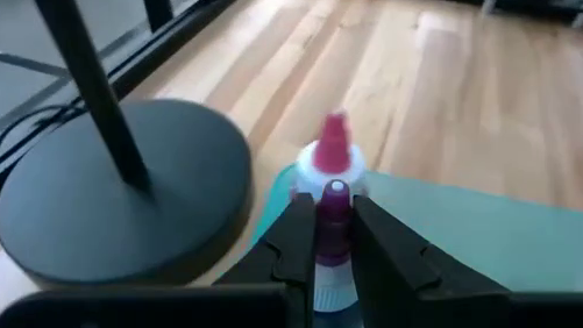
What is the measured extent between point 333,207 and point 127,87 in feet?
0.995

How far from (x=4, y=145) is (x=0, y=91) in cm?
205.8

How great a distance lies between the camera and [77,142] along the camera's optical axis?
0.858ft

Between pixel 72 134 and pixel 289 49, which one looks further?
pixel 289 49

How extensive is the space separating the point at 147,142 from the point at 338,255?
19.2cm

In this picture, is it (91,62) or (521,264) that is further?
(521,264)

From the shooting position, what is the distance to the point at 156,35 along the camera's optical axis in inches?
15.29

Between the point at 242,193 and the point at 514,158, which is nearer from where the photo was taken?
the point at 242,193

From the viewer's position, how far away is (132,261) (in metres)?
0.201

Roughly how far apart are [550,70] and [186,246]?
0.392 metres

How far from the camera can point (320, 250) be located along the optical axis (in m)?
0.112

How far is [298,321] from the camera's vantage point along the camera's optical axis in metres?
0.051

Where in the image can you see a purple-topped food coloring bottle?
(335, 216)

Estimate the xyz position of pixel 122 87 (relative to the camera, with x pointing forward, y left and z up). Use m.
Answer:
(0.342, 0.152, 0.069)

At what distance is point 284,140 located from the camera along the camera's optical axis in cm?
30.4

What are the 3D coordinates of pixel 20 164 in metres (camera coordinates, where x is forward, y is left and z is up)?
(0.248, 0.175, 0.000)

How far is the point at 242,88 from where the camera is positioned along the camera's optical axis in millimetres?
353

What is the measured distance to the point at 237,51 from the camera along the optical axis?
15.74 inches
